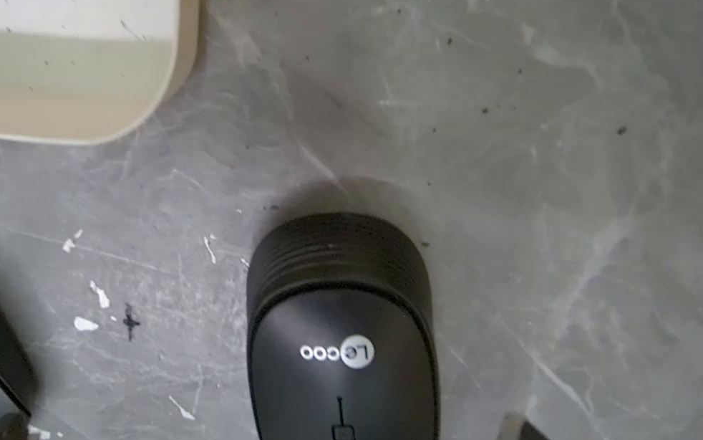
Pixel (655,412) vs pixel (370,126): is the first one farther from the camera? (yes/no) Yes.
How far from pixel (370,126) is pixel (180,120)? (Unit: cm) Roughly 6.4 cm.
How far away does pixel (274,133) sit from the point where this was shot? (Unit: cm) Roughly 15.7 cm.
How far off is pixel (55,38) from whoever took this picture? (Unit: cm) Roughly 14.1 cm.
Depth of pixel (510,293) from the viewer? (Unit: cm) Roughly 17.7 cm.
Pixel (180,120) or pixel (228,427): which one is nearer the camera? Pixel (180,120).
